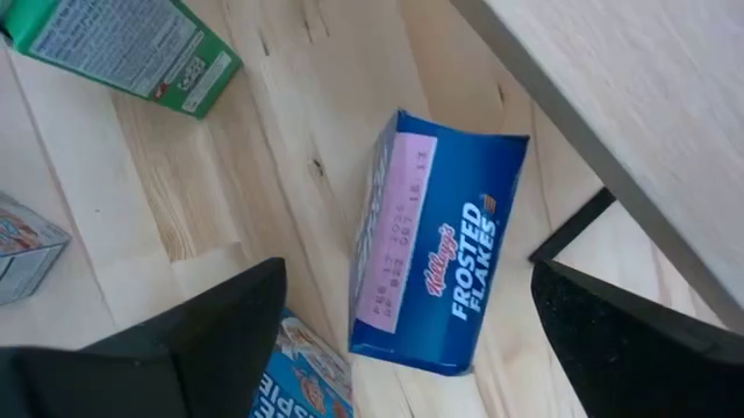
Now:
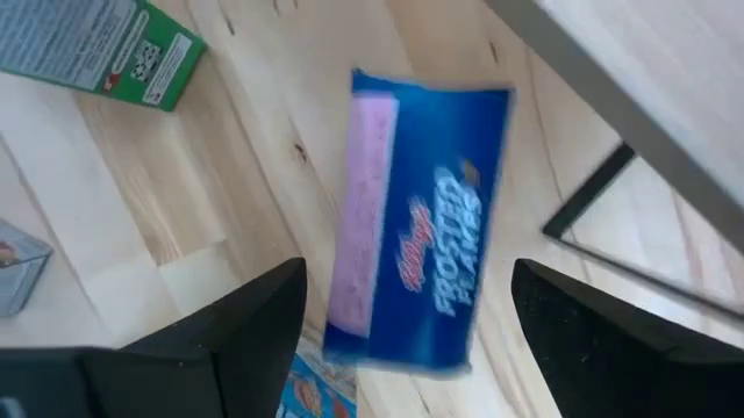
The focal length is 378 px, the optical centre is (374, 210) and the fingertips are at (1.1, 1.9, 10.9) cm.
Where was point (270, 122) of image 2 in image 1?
[293, 137]
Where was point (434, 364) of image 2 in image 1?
[442, 363]
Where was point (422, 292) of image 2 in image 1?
[441, 297]
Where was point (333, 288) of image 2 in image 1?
[362, 291]
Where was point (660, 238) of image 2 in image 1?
[636, 272]
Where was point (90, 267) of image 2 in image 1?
[105, 258]
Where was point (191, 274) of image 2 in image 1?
[201, 272]
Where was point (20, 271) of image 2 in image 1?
[40, 255]
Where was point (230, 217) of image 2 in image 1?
[246, 222]
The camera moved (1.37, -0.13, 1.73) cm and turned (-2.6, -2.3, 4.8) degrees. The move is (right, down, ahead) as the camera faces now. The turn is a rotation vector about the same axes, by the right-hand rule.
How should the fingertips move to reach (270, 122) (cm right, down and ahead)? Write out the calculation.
Same point in image 1: (293, 137)
Lens distortion: small
With the camera's turn undone = (293, 137) rotated by (2.6, 2.3, -4.8) degrees = (302, 126)
Shift in x = 302 - 270 = 32 px
Pixels from centre = 302 - 374 = -72 px
Depth = (focal length × move right - pixels from centre × move ahead) / shift = (378 × 1.37 - (-72) × 1.73) / 32 = (517.86 - (-124.56)) / 32 = 642.42 / 32 = 20.1 cm
Right of the camera = (x - centre x) × depth / focal length = (270 - 374) × 20.1 / 378 = -5.5 cm
Down from the camera = (y - centre y) × depth / focal length = (122 - 210) × 20.1 / 378 = -4.7 cm
From the fingertips = (right, down, depth) - fingertips = (-5.5, -4.7, 20.1) - (1.1, 1.9, 10.9) = (-6.6, -6.6, 9.2) cm
Would the fingertips close on that exact spot? no
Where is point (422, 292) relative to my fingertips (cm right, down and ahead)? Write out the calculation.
Same point in image 1: (441, 297)
Lens distortion: small
With the camera's turn undone = (441, 297) rotated by (2.6, 2.3, -4.8) degrees = (462, 273)
Shift in x = 462 - 422 = 40 px
Pixels from centre = 462 - 374 = 88 px
Depth = (focal length × move right - pixels from centre × move ahead) / shift = (378 × 1.37 - 88 × 1.73) / 40 = (517.86 - 152.24) / 40 = 365.62 / 40 = 9.1 cm
Right of the camera = (x - centre x) × depth / focal length = (422 - 374) × 9.1 / 378 = 1.2 cm
Down from the camera = (y - centre y) × depth / focal length = (292 - 210) × 9.1 / 378 = 2.0 cm
From the fingertips = (right, down, depth) - fingertips = (1.2, 2.0, 9.1) - (1.1, 1.9, 10.9) = (0.1, 0.1, -1.8) cm
Would the fingertips close on that exact spot? yes
